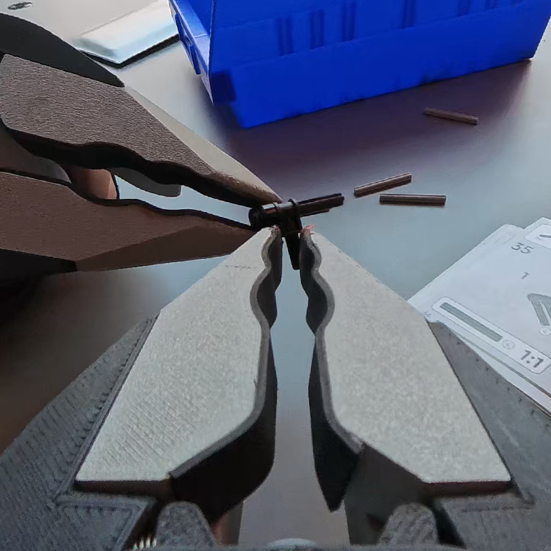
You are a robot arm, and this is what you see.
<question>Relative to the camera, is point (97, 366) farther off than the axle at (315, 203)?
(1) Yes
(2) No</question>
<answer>2</answer>
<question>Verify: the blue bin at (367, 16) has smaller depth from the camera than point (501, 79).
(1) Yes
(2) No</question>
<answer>1</answer>
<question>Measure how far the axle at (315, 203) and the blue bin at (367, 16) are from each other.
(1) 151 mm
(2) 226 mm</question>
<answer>2</answer>
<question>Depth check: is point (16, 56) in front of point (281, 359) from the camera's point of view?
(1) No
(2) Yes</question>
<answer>2</answer>
